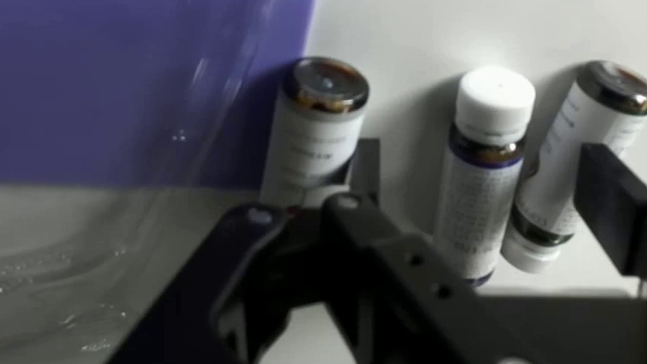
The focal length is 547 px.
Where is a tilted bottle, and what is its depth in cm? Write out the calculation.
Location: (553, 178)
Opposite edges: (511, 264), (629, 69)
Span in the image = √((629 - 511)² + (264 - 69)²) = 228 px
Actual span ≈ 8.1 cm
Distance from the camera = focal length × actual span / span in the image = 547 × 8.1 / 228 = 19.4 cm
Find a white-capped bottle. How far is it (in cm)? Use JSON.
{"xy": [480, 202], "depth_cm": 17.2}
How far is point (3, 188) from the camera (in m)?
0.16
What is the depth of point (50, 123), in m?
0.15
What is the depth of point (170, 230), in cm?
18.2
